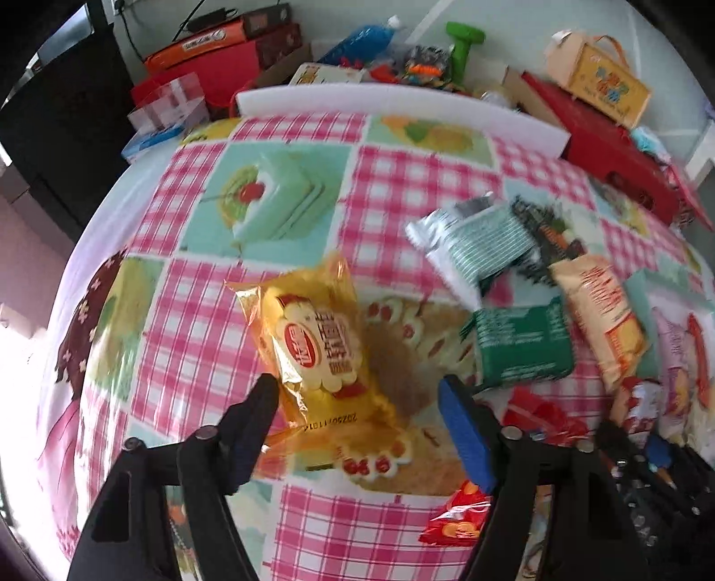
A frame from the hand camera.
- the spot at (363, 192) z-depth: 18.9 cm
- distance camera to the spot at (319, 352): 11.2 cm
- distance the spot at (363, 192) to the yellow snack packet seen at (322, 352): 13.0 cm
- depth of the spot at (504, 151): 20.7 cm
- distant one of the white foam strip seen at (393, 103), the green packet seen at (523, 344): the white foam strip
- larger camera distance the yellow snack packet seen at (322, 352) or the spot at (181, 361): the spot at (181, 361)
